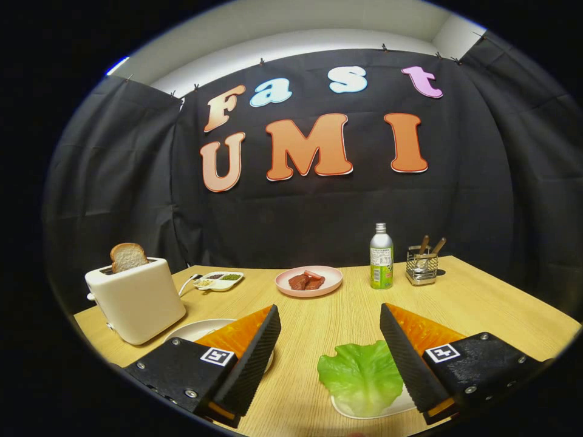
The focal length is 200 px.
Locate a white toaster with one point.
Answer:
(136,297)

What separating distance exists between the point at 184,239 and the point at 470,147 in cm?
160.2

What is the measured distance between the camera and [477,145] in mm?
523

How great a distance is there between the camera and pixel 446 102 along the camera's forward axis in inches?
21.80

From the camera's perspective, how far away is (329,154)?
0.776m

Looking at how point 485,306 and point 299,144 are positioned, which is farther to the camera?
point 299,144

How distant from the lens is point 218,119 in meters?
0.993

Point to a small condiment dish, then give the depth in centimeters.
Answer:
(219, 280), 62.8 centimeters

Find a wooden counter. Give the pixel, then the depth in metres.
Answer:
[482, 303], 0.250 metres

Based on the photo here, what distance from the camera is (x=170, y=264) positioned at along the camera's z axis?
3.298 feet

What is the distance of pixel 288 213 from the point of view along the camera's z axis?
0.880m

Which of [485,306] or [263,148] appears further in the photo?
[263,148]

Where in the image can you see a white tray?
(400, 405)

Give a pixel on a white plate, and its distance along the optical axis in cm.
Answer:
(197, 329), 30.5 cm

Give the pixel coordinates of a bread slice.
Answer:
[129,257]

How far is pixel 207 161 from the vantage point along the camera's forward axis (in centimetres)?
103.3

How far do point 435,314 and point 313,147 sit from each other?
0.798 meters

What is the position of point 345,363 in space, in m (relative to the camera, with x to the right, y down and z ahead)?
(0.068, 0.250, 0.214)

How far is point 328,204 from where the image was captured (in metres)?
0.813

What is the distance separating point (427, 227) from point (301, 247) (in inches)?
21.86

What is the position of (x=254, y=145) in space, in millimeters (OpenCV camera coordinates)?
(-194, -405, 902)

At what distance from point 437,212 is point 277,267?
77.7 cm

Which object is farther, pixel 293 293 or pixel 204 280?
pixel 204 280
